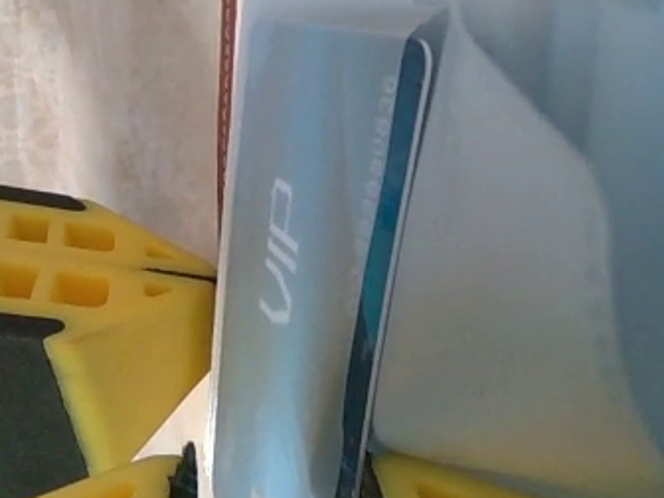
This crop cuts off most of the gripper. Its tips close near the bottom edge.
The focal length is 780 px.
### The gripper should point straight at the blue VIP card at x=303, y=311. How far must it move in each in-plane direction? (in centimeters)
right by 0.4, up by 1.2

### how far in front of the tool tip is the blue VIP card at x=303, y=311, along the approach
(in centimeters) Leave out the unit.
2.1

